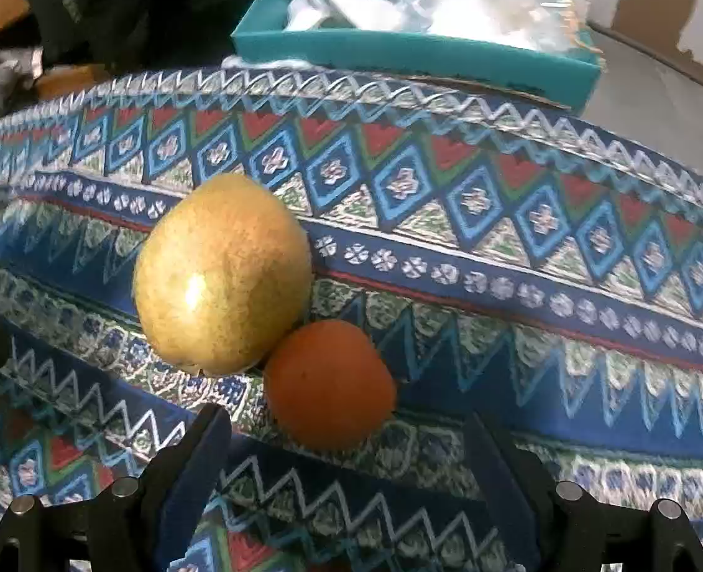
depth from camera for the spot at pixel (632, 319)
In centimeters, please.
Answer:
15.4
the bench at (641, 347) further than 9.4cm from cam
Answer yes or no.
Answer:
Yes
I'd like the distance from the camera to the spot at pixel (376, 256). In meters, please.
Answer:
0.178
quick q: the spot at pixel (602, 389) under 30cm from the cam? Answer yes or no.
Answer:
Yes
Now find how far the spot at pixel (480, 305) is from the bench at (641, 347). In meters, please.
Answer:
0.090
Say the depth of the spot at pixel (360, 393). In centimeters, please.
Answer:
11.8
